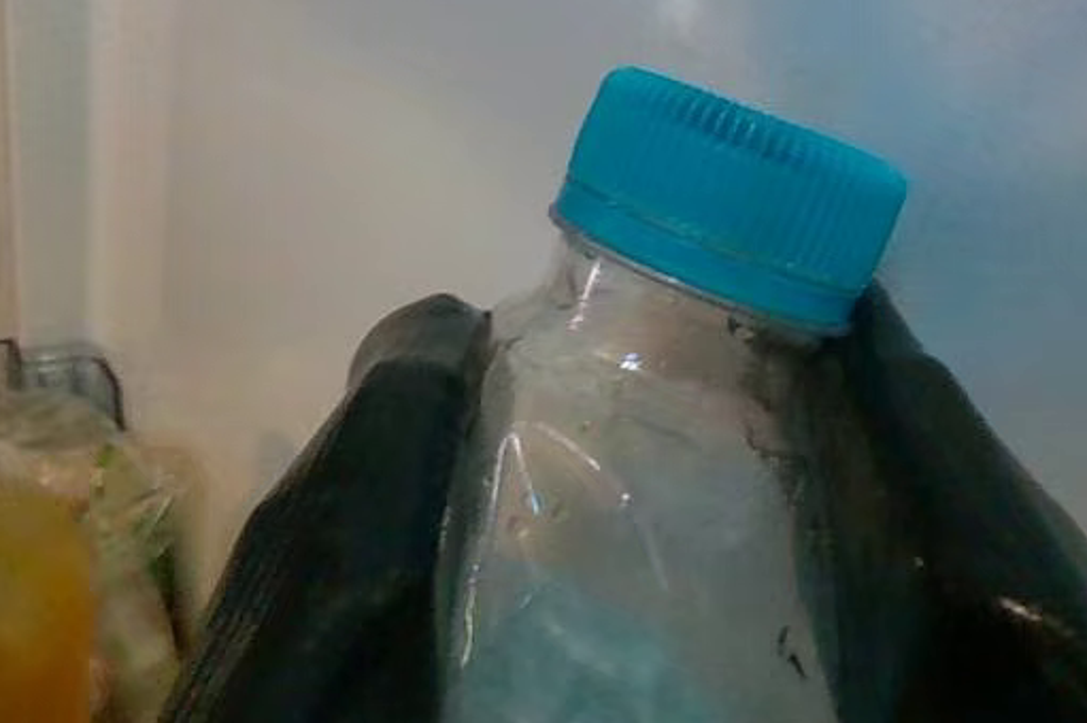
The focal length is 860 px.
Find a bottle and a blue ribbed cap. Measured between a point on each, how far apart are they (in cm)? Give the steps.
Bottle: at (634, 647), depth ~ 7.5 cm
Blue ribbed cap: at (743, 205), depth ~ 7.5 cm
Gap across the image ~ 4.0 cm
Depth gap = 7.5 - 7.5 = 0.0 cm
Straight-line distance = sqrt(gap across the image**2 + depth gap**2) = sqrt(4.0**2 + 0.0**2) = 4.0 cm
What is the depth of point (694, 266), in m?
0.08
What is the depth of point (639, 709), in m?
0.07
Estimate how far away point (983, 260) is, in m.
0.10
